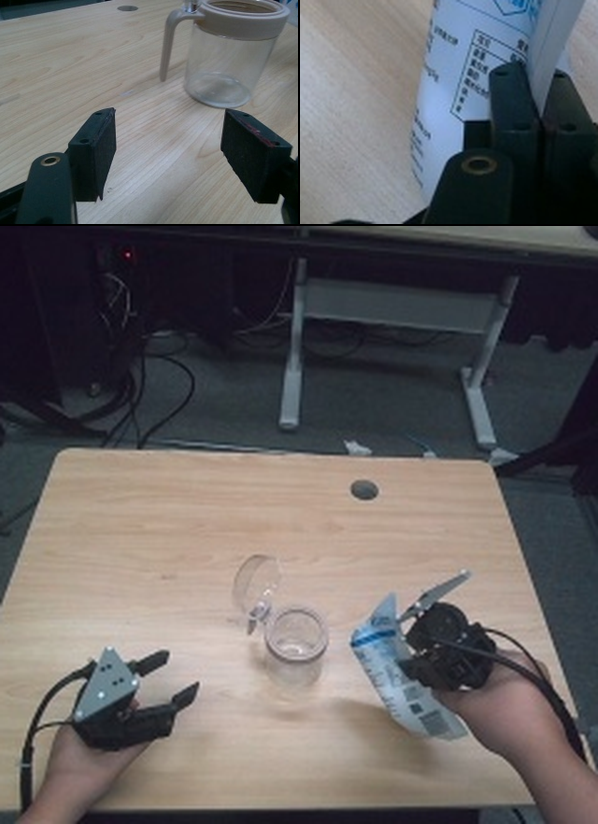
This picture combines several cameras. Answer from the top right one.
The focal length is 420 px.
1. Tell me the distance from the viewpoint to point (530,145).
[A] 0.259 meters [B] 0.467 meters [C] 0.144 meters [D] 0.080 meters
D
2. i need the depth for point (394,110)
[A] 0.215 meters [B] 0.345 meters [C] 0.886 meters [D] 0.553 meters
A
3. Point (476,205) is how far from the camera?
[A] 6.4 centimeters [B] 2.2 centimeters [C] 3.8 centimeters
A
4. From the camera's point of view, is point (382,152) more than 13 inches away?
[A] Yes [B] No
B
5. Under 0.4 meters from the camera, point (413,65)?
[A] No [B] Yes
B
